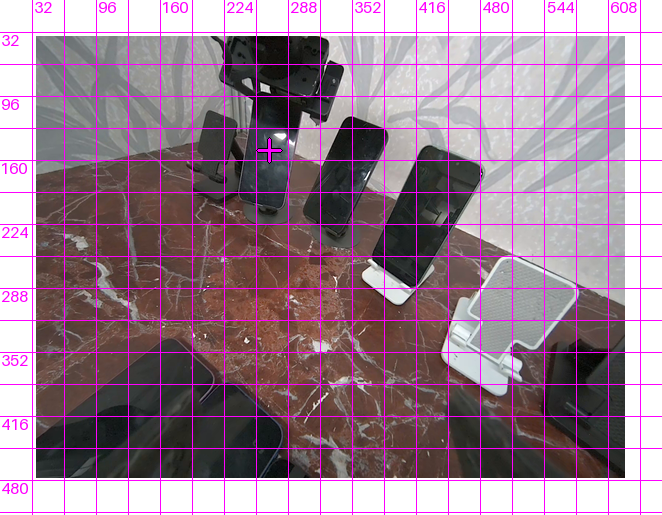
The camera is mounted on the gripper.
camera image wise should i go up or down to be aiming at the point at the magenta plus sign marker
Up
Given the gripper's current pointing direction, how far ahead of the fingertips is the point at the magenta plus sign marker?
32.9 cm
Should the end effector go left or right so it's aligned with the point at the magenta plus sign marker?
Left
